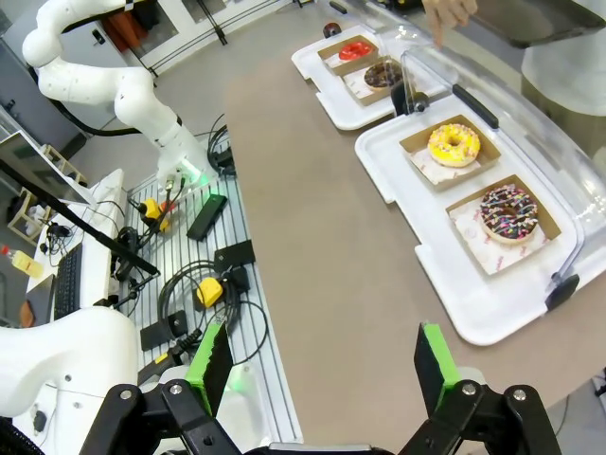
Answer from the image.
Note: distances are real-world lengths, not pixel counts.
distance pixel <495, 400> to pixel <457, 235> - 18 inches.
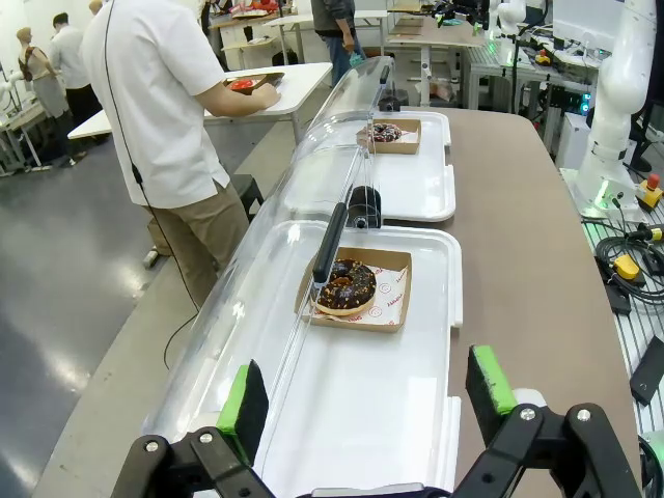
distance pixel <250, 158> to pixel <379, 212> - 91 inches.
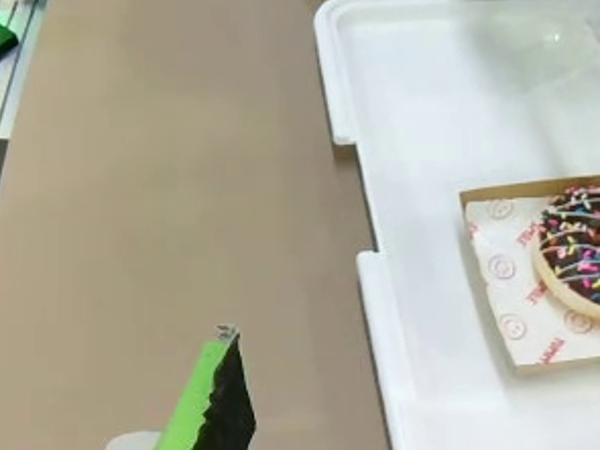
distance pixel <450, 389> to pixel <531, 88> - 11 inches.
